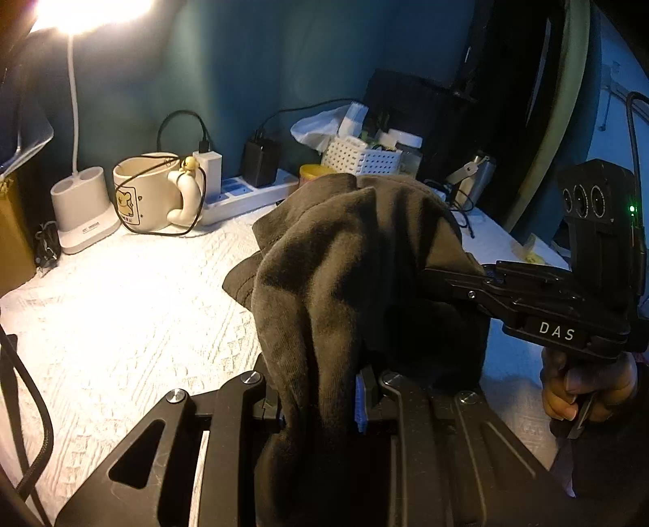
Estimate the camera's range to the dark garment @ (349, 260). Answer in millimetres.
Maybe 90 millimetres.
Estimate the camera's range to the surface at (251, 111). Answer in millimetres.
Maybe 284 millimetres.
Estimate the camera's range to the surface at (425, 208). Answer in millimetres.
Maybe 142 millimetres.
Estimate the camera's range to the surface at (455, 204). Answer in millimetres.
Maybe 524 millimetres.
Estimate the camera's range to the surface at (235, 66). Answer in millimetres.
Maybe 218 millimetres.
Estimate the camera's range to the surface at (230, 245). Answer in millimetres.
Maybe 280 millimetres.
